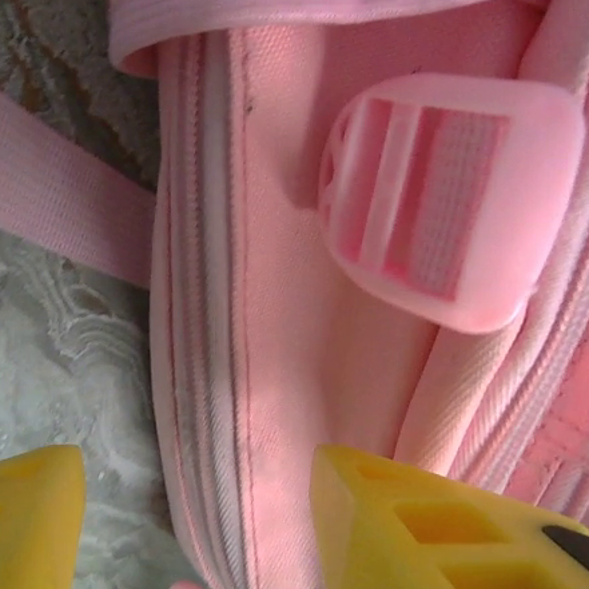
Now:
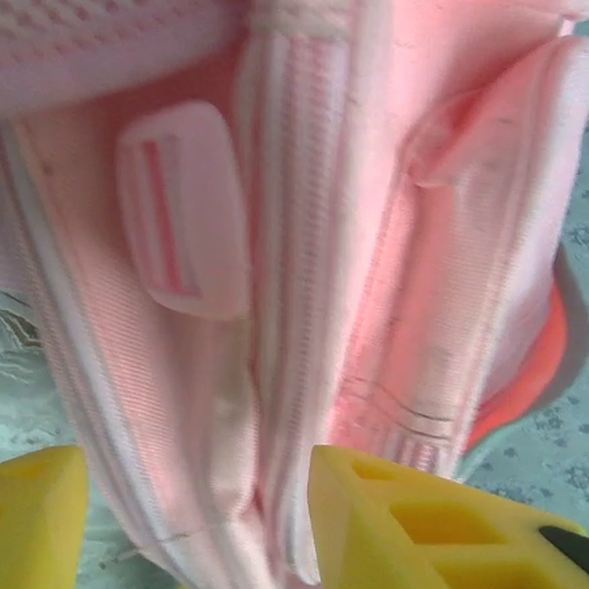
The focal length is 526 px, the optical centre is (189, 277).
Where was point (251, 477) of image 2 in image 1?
hidden
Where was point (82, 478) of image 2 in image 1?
on the gripper
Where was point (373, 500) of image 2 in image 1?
on the gripper
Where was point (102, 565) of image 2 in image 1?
out of view
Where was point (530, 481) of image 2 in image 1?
hidden
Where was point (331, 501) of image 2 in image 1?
on the gripper
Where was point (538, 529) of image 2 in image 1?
on the gripper
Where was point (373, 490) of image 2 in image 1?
on the gripper
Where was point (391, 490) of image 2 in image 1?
on the gripper
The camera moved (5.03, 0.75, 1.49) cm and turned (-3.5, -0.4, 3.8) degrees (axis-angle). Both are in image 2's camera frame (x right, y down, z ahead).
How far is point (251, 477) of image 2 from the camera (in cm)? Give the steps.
Match in image 1: hidden, so can't triangulate
Depth ≈ 12.4 cm
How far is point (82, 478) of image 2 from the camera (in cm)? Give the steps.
Match in image 1: it moves with the camera, so can't triangulate
Depth ≈ 9.1 cm
